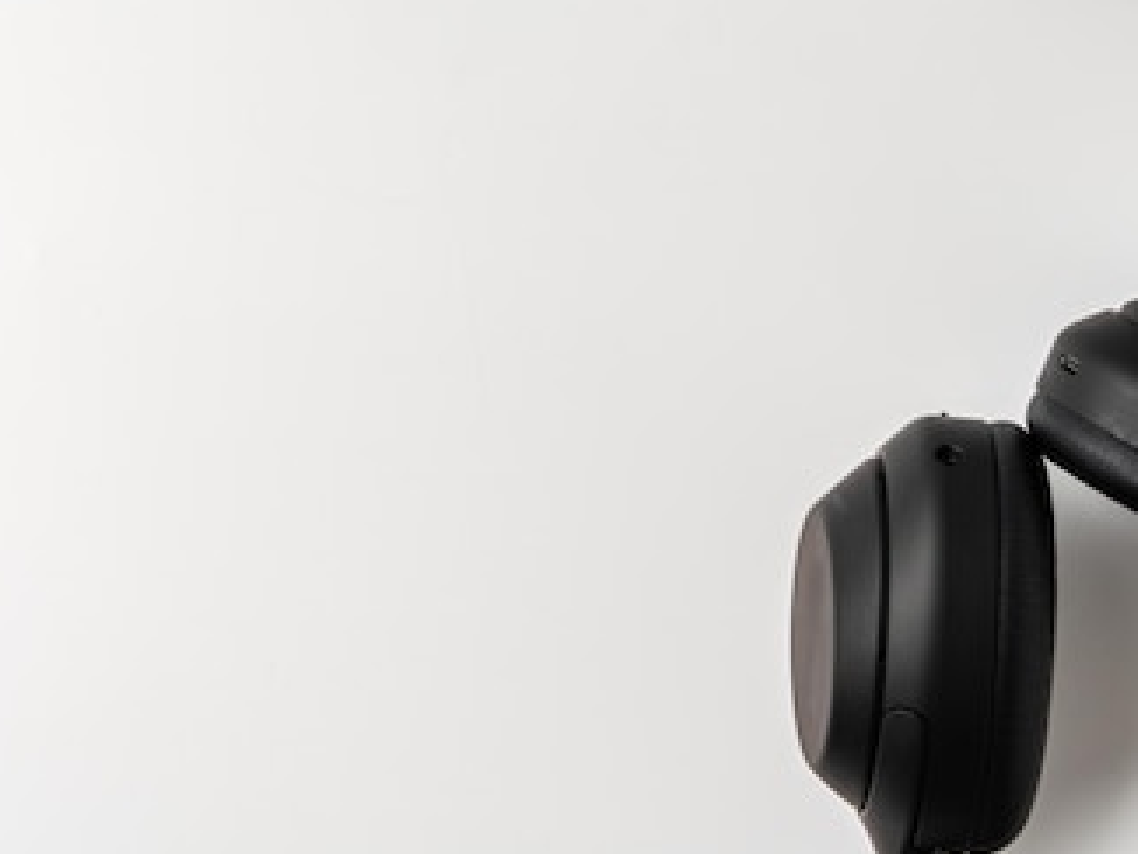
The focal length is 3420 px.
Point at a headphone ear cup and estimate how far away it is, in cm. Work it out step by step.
Pixel: (929, 638)
Edge pixels: (919, 852), (940, 418)
Apparent size = sqrt((940 - 919)^2 + (852 - 418)^2) = 435 px
Real size: about 9.0 cm
Depth = focal length * real size / apparent size = 3420 * 9.0 / 435 = 70.8 cm
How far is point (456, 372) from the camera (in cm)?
77.3
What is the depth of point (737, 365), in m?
0.772
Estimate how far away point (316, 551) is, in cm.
77.3
